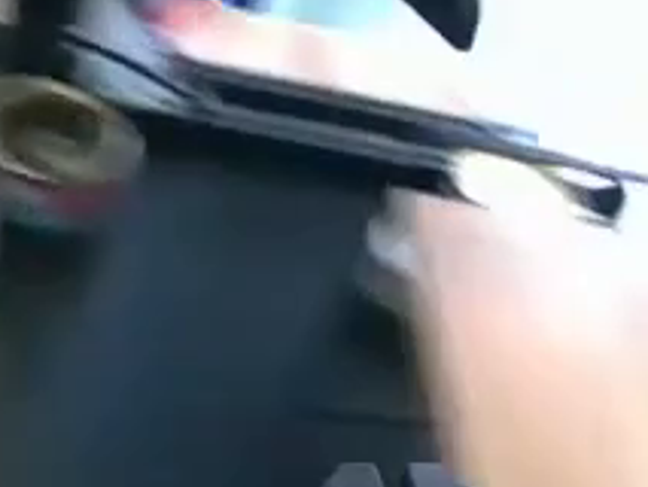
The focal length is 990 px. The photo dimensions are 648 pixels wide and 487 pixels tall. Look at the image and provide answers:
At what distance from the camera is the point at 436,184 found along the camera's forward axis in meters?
0.700

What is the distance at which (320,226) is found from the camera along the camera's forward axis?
635mm

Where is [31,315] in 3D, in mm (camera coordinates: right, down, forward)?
(-151, 38, 507)

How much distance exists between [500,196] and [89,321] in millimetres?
284

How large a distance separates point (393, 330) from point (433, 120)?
19.5cm

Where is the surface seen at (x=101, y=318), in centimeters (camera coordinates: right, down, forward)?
(-11.7, 4.0, 52.0)

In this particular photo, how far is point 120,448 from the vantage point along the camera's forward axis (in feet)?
1.513

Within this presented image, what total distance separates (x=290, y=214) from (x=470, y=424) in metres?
0.320

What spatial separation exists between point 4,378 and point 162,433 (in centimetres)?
8.1

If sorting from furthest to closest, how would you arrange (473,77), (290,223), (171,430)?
(473,77) → (290,223) → (171,430)

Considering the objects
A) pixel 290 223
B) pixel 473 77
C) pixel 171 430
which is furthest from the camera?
pixel 473 77

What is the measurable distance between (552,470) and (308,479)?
0.177 metres

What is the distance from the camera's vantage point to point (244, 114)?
0.671 metres

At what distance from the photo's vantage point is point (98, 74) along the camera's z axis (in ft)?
2.031

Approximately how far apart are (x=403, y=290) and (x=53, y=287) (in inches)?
7.78

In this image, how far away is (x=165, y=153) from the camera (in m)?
0.644

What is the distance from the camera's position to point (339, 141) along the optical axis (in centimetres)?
68.3

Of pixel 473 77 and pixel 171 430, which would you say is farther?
pixel 473 77

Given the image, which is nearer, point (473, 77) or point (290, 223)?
point (290, 223)

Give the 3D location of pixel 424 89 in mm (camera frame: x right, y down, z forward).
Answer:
(75, -112, 755)

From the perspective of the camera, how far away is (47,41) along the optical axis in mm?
596

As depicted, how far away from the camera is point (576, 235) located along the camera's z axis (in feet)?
1.461
